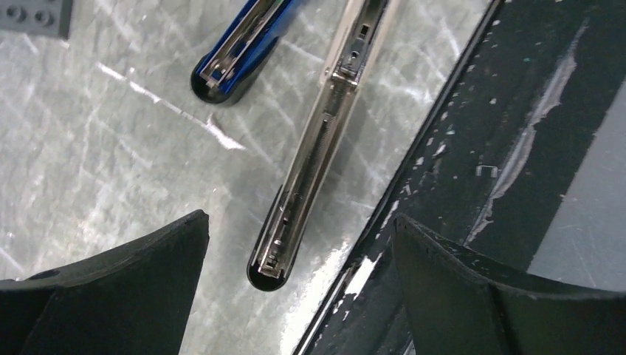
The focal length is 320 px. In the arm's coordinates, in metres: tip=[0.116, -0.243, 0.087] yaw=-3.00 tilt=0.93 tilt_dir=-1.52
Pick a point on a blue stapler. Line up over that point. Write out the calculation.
Blue stapler: pixel (224, 74)
Where the gripper would land: (292, 210)
Offset right in the picture: about -0.044 m
Offset up in the picture: about 0.083 m
Picture right, in the arm's axes = (cos(yaw), sin(yaw)) = (cos(-3.00), sin(-3.00)) = (-0.990, -0.141)
Picture up, in the arm's axes = (-sin(yaw), cos(yaw)) = (0.141, -0.990)
Move = offset right * picture right + offset up * picture up = -0.044 * (-0.990, -0.141) + 0.083 * (0.141, -0.990) = (0.055, -0.076) m
New position = tip + move = (0.116, -0.243) + (0.055, -0.076) = (0.171, -0.319) m
Distance to move = sqrt(0.055^2 + (-0.076)^2) = 0.094 m
Already lined up (within 0.02 m)? 0.094 >= 0.02, so no
